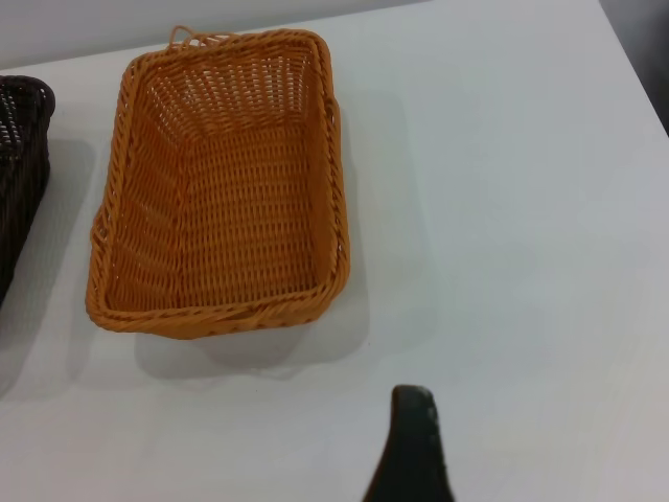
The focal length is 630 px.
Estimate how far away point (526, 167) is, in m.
0.58
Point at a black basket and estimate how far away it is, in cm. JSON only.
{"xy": [21, 157], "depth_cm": 57.5}
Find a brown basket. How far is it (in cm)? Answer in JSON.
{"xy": [221, 188], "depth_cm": 60.4}
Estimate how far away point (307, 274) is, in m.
0.54
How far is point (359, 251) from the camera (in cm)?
55.0
